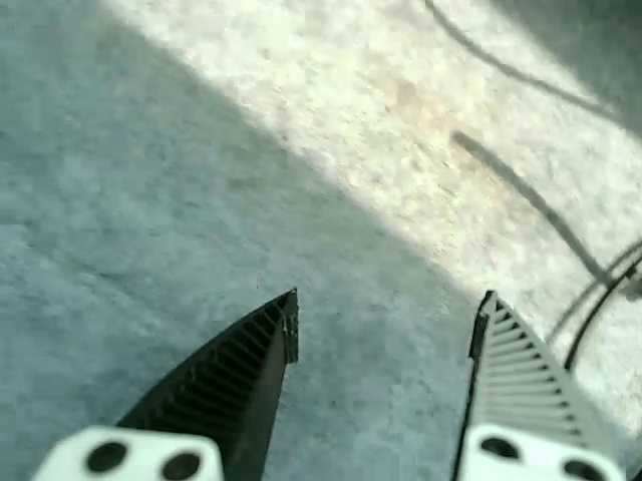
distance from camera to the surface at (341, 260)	17 centimeters
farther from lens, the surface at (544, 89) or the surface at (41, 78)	The surface at (544, 89)
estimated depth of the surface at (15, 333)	16 centimeters
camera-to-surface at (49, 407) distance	16 centimeters
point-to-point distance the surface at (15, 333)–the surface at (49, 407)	3 centimeters
